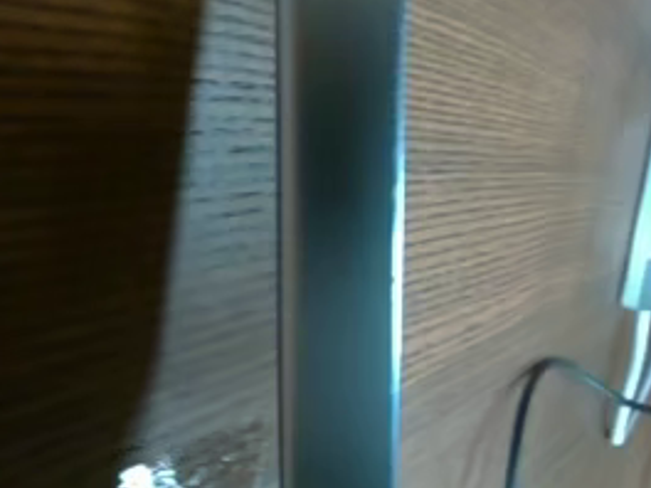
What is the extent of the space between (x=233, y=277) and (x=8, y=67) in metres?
0.051

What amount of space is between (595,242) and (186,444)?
264 mm

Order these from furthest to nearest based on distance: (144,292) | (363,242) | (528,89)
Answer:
(528,89), (144,292), (363,242)

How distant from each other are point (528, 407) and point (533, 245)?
7.3 centimetres

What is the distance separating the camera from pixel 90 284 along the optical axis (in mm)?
101

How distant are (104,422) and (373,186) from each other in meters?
0.072

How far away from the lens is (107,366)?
4.16 inches

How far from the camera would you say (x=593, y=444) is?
45.3cm

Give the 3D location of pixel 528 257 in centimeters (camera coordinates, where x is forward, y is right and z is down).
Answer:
(26.4, 6.8, 0.5)

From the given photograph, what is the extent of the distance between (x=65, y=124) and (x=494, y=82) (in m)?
0.139

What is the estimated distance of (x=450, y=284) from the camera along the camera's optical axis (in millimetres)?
207

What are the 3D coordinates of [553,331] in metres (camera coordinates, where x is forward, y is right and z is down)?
(0.315, 0.091, 0.035)

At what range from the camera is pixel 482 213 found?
0.219 m

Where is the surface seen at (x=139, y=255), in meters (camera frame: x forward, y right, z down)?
(0.108, -0.025, 0.002)

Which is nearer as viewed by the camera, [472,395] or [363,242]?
[363,242]

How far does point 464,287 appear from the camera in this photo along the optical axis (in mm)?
217

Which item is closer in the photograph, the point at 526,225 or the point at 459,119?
the point at 459,119

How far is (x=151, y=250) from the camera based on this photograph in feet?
0.359

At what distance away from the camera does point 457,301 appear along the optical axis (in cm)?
21.5

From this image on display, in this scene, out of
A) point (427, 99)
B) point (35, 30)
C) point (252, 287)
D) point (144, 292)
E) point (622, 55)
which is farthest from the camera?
point (622, 55)

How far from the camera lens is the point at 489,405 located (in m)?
0.259

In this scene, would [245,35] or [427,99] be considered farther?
[427,99]
